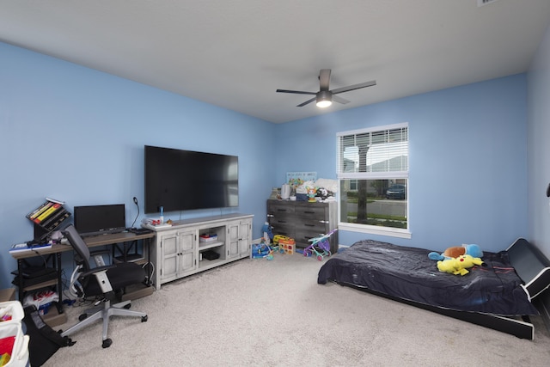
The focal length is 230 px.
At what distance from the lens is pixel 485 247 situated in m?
3.25

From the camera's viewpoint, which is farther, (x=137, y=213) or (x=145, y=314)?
(x=137, y=213)

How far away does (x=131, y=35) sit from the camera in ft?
7.31

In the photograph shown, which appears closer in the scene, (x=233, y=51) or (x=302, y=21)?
(x=302, y=21)

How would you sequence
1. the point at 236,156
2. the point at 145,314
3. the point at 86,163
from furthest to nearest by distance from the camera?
1. the point at 236,156
2. the point at 86,163
3. the point at 145,314

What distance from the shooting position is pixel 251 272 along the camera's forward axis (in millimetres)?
3488

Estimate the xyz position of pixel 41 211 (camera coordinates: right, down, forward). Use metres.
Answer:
(-2.43, 0.29, 2.44)

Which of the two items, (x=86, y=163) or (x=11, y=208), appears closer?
(x=11, y=208)

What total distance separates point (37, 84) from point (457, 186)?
542 cm

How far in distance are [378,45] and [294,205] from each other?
3015 mm

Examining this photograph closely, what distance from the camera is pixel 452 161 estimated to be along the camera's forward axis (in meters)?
3.49

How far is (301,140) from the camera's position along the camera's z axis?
5.13 meters

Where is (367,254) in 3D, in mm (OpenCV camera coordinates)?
(1283, 990, 3258)

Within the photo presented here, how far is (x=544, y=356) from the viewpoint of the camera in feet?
5.85

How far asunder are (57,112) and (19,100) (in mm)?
293

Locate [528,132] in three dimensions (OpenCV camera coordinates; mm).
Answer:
(3151, -629, 2912)

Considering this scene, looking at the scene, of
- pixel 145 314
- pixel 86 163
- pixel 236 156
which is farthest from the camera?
pixel 236 156

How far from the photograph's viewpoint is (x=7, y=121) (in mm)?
2361

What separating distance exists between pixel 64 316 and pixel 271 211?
3.50 meters

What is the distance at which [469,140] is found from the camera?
336 cm

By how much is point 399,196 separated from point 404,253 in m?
1.08

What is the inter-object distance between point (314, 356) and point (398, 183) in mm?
3165

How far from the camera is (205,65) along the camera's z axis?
2.81m
